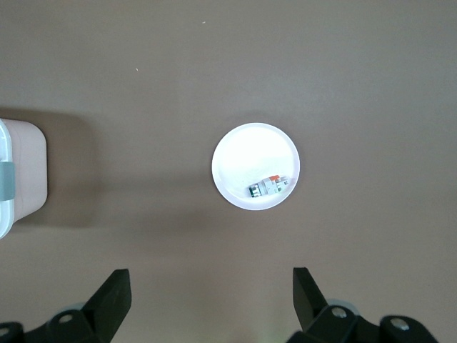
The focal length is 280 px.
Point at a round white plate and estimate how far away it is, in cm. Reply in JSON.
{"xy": [246, 153], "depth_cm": 58.6}
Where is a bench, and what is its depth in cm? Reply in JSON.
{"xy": [214, 64], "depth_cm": 56.9}
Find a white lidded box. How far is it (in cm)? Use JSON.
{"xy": [21, 175], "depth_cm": 50.2}
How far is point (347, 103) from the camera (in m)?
0.575
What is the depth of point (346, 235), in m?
0.614
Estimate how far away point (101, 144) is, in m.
0.596
